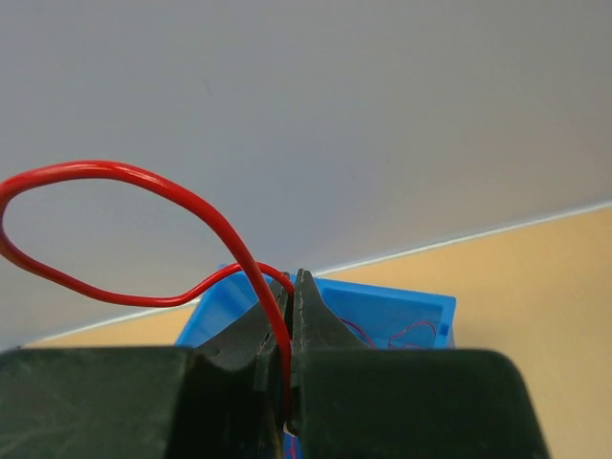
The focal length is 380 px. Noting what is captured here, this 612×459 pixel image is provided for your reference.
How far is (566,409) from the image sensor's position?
1.218 feet

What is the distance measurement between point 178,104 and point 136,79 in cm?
4.4

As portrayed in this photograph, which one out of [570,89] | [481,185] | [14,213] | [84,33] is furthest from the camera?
[14,213]

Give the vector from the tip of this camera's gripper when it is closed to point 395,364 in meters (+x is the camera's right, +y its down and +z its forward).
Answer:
(0.013, -0.008, -0.116)

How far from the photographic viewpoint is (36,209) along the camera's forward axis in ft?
1.63

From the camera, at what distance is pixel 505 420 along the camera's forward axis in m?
0.03

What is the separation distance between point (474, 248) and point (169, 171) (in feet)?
1.38

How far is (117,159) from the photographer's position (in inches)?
17.19

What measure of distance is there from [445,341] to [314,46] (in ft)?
0.96

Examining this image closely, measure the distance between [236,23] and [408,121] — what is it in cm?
19.6

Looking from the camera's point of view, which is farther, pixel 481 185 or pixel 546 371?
pixel 481 185

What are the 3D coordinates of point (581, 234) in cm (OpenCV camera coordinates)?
(35.6, 0.3, 48.6)

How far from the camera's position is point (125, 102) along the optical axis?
384mm

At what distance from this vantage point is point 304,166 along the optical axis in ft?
1.46

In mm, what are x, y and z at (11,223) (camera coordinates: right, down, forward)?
(-409, -12, 516)

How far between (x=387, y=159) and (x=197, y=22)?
0.786ft

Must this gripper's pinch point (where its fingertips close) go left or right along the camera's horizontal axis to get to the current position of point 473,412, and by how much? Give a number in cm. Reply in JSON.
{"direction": "right", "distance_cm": 1.9}

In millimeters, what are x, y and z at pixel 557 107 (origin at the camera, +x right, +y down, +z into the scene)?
(259, -129, 388)

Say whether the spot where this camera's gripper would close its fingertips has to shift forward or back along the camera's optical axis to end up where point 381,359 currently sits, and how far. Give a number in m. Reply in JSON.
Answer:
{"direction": "back", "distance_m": 0.116}

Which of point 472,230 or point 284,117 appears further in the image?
point 472,230

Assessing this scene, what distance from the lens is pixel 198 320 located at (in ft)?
1.51

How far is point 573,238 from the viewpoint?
1.598 feet

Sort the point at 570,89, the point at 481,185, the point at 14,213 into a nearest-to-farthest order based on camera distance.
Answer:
1. the point at 570,89
2. the point at 481,185
3. the point at 14,213

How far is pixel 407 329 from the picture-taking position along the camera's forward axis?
0.43 meters

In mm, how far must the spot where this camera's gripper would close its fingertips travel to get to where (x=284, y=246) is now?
402

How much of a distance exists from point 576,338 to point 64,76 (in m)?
0.60
